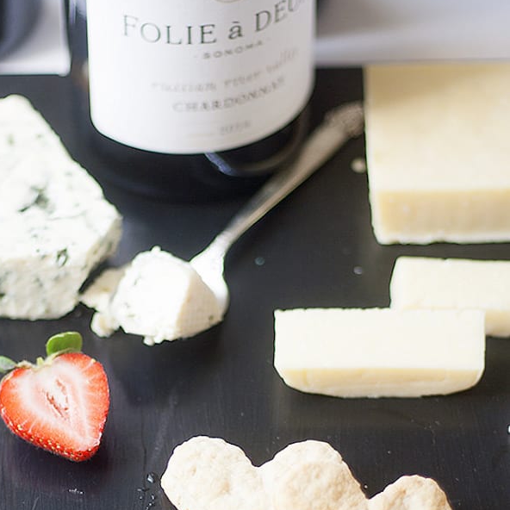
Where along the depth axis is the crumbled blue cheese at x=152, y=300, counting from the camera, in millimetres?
Around 544 millimetres.

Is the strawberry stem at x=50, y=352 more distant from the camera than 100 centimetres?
no

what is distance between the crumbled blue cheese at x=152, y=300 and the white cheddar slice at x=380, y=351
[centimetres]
The distance is about 7.3 centimetres.

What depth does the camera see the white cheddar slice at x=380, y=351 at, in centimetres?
52.6 centimetres, roughly.

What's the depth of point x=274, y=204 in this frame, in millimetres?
585 millimetres.

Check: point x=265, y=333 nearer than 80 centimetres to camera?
yes

